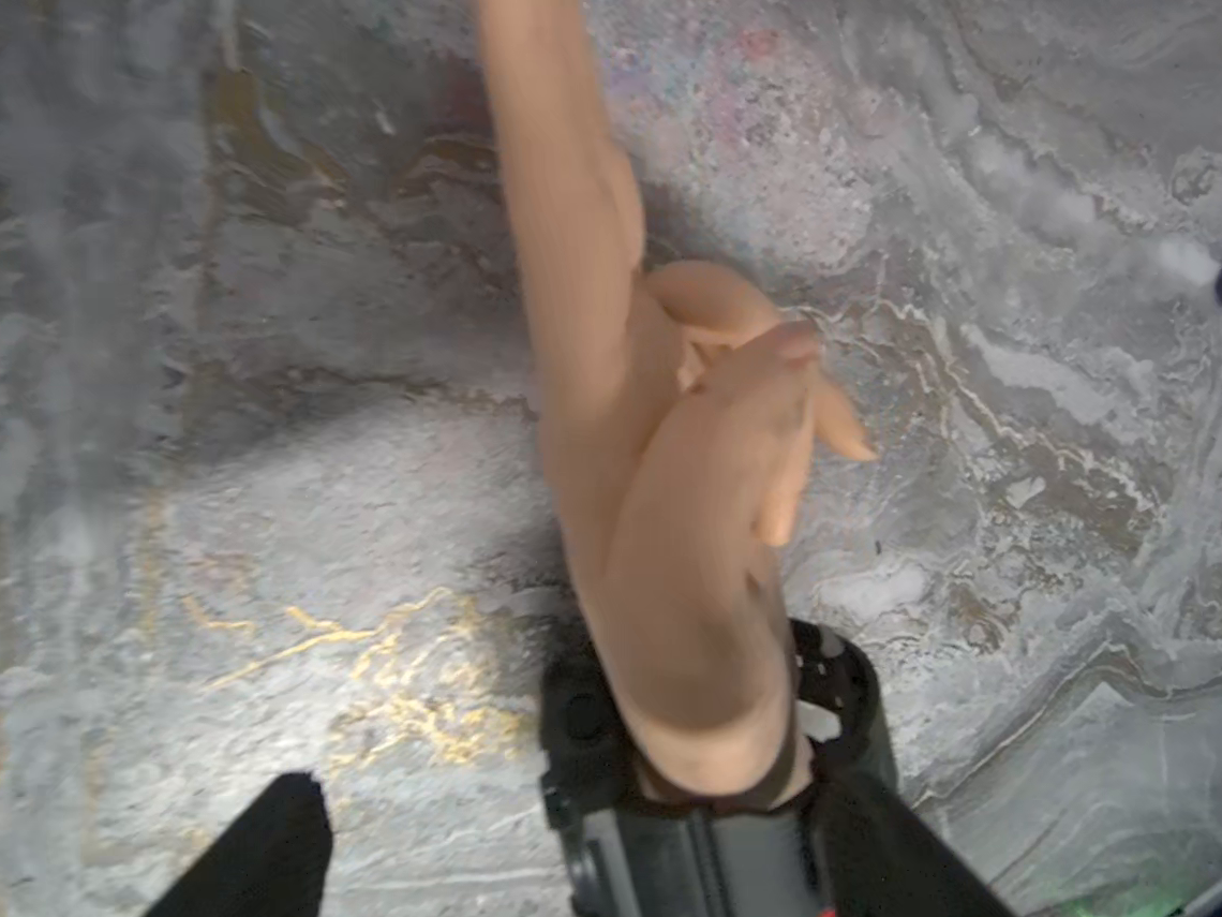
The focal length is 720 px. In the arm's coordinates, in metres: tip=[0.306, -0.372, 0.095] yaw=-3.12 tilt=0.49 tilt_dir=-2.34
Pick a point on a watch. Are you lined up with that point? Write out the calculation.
Watch: at (693, 870)
Spot straight below the gripper: (459, 596)
Error right in the picture ≈ 0.029 m
Error up in the picture ≈ -0.031 m
Picture right, in the arm's axes = (cos(yaw), sin(yaw)) = (cos(-3.12), sin(-3.12)) = (-1.000, -0.022)
Picture up, in the arm's axes = (-sin(yaw), cos(yaw)) = (0.022, -1.000)
Move = error right * picture right + error up * picture up = 0.029 * (-1.000, -0.022) + (-0.031) * (0.022, -1.000) = (-0.030, 0.030) m
New position = tip + move = (0.306, -0.372) + (-0.030, 0.030) = (0.276, -0.342) m
Length of the move = sqrt((-0.030)^2 + 0.030^2) = 0.042 m
Lined up (within 0.02 m)? 0.042 >= 0.02, so no
